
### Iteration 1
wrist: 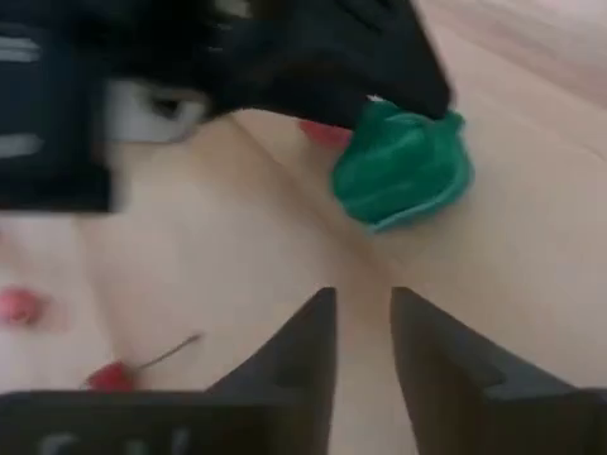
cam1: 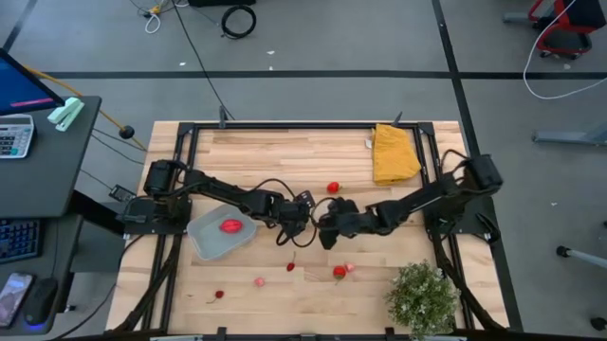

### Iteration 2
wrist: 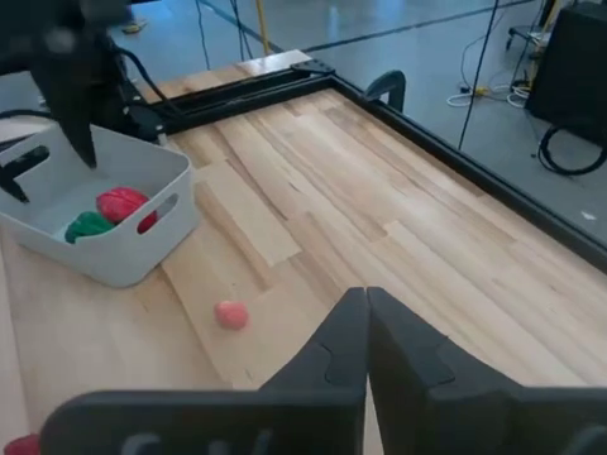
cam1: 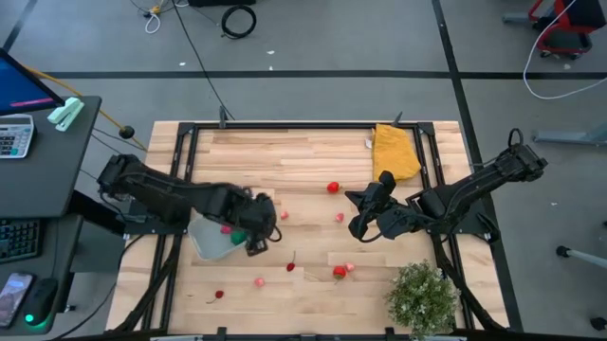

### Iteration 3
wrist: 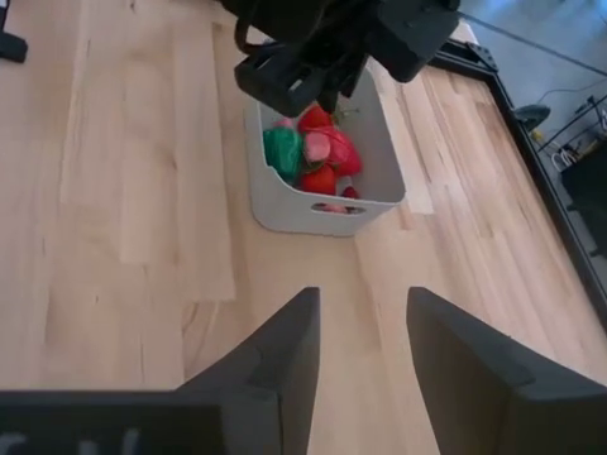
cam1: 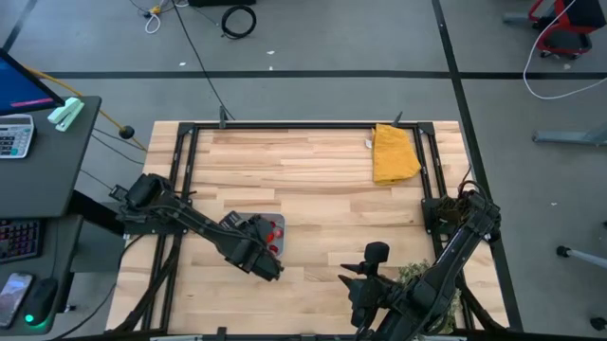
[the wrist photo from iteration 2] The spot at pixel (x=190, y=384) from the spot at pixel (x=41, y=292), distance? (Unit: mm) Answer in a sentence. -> It comes to 192 mm.
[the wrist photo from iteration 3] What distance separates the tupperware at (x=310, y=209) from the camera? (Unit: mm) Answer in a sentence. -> It's 375 mm away.
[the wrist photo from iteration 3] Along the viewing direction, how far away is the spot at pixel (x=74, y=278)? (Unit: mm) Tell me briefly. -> Around 321 mm.
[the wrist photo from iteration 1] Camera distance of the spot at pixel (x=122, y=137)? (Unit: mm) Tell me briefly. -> Somewhere near 288 mm.
